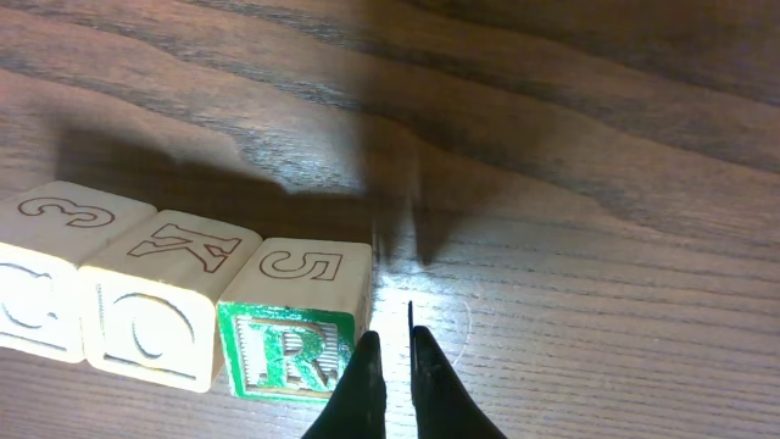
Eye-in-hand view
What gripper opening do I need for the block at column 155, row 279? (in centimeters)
3.0 centimetres
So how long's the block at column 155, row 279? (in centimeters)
4.2 centimetres
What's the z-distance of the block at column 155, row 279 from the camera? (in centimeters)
8.4 centimetres
